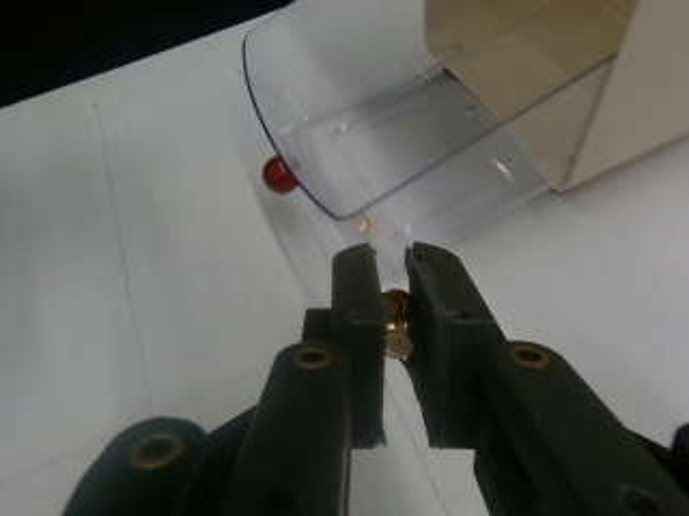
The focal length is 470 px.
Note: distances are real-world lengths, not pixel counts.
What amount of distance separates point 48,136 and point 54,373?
164 millimetres

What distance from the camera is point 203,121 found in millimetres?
279

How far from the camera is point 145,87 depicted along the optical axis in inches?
11.97

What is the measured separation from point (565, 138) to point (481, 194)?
34 millimetres

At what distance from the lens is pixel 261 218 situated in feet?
0.767

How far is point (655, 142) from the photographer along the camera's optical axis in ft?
0.627

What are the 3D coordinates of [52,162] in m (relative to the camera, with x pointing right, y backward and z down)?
(-0.174, -0.280, -0.057)

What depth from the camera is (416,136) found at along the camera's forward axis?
0.801 ft

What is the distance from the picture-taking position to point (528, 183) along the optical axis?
0.183m

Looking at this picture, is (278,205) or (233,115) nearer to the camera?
(278,205)

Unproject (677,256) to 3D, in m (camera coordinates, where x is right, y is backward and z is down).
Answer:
(0.137, -0.190, 0.000)

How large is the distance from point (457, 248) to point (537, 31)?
0.446 feet

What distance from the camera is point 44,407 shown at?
0.200 meters

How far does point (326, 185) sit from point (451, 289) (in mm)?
161

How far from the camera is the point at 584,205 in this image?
20.9 cm

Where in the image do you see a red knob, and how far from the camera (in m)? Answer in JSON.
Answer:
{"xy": [278, 173], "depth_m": 0.204}

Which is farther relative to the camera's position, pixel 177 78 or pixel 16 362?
pixel 177 78
